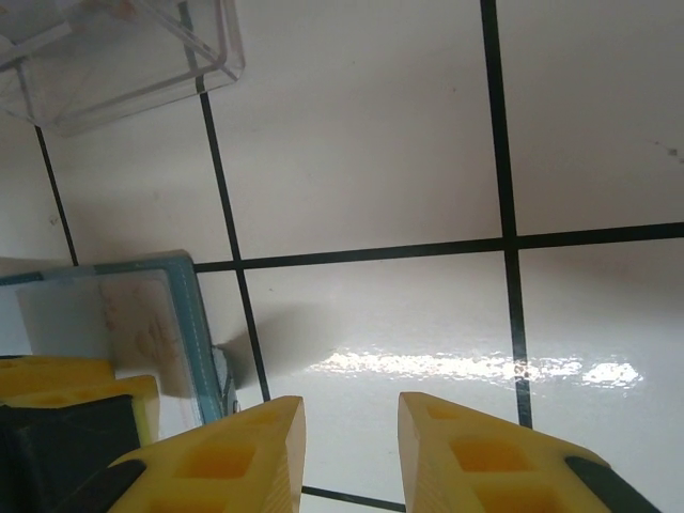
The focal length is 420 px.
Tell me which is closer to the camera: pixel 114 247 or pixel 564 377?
pixel 564 377

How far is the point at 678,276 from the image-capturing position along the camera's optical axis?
10.8 centimetres

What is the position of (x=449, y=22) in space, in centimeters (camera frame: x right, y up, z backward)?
(3.0, 6.6, -11.6)

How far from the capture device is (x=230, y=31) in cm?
14.1

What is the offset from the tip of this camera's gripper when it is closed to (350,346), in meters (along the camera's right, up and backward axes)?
(0.001, 0.003, -0.061)

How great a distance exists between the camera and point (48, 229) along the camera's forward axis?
0.209 m

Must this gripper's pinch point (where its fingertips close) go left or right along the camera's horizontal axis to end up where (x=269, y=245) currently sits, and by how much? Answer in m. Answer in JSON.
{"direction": "left", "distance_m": 0.029}

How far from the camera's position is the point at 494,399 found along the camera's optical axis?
0.136m

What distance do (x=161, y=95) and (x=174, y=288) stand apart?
0.251 feet

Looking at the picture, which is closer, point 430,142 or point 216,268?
point 430,142

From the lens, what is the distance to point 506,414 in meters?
0.136

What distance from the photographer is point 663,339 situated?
0.113m

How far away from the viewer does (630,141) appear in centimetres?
10.6

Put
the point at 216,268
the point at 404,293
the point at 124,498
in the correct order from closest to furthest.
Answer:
the point at 124,498
the point at 404,293
the point at 216,268

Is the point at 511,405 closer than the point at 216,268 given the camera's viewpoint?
Yes

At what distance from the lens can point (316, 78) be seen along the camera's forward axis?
13.5 cm

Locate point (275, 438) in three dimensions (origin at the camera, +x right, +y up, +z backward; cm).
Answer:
(-1.1, -2.9, -7.0)

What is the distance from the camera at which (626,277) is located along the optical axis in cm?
11.3

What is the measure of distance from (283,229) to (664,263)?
11.5cm

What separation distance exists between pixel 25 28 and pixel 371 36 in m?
0.134

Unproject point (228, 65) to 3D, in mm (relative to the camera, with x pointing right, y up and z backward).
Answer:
(-39, 67, -144)

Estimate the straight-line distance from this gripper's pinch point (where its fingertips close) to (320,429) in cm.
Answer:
8.3

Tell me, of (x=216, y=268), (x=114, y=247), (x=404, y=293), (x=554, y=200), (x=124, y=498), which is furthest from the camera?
(x=114, y=247)

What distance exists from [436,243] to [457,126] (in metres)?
0.035

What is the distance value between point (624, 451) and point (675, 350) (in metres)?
0.035

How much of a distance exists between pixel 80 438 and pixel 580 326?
15.5 cm

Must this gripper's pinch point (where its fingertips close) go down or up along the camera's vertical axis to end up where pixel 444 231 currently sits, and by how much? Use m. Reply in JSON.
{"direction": "up", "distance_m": 0.044}
